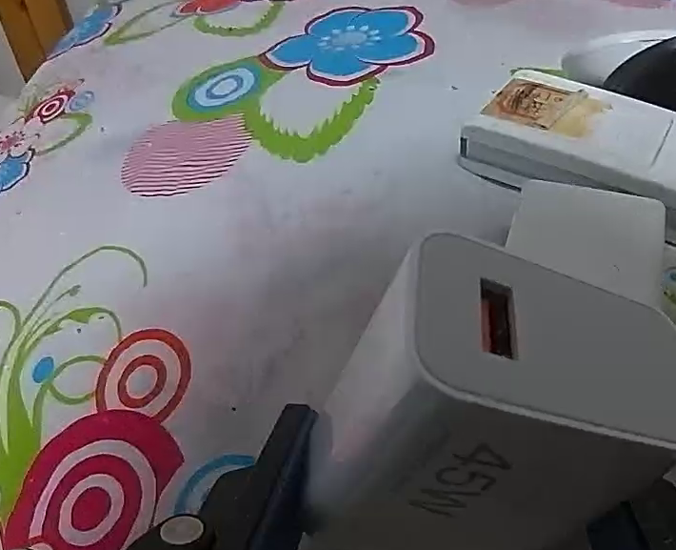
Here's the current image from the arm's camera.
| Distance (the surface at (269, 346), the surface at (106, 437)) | 52 millimeters. |
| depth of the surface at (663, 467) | 67 millimeters. |
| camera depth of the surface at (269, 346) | 155 millimeters. |
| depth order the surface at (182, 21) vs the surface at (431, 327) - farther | The surface at (182, 21). |
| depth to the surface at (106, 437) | 143 millimeters. |
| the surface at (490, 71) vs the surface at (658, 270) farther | The surface at (490, 71). |
